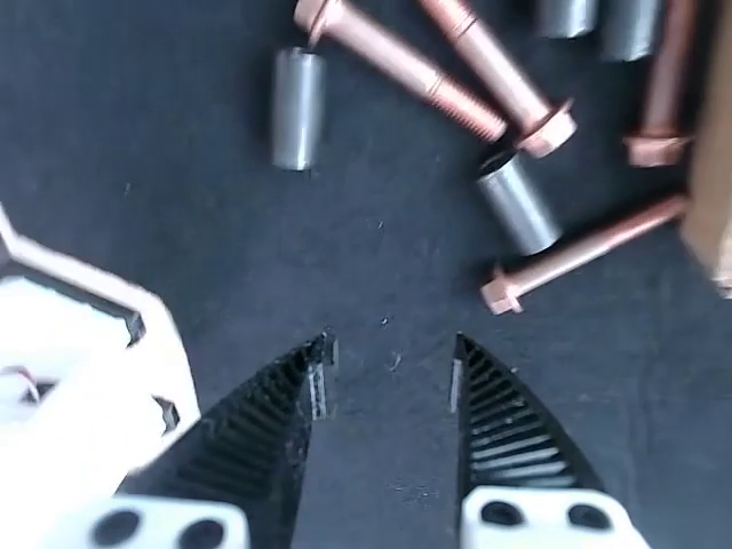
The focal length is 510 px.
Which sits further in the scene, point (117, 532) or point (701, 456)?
point (701, 456)

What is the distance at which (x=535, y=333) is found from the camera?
0.726 feet

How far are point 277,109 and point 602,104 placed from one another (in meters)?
0.11

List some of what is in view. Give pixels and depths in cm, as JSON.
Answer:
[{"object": "bolt", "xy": [583, 253], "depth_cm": 19.6}, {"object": "sleeve", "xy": [516, 205], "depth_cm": 18.0}]

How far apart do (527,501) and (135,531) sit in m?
0.06

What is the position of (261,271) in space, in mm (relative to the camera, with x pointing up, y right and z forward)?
(1, -50, 220)

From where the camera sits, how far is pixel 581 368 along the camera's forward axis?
0.23m

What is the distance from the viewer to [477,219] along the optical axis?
0.20 m

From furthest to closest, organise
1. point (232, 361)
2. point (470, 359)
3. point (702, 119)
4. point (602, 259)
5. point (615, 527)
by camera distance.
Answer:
point (232, 361) → point (602, 259) → point (702, 119) → point (470, 359) → point (615, 527)

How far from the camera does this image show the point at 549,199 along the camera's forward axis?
7.60 inches

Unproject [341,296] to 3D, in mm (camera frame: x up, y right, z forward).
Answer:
(-9, -16, 222)

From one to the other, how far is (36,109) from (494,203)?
0.17 meters

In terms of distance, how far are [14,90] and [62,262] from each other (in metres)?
0.07

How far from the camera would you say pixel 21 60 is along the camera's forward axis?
0.19 m

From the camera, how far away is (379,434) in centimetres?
25.7

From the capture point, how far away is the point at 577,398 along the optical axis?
236 millimetres

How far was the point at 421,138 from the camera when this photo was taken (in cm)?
18.7

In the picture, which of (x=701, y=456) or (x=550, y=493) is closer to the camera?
(x=550, y=493)
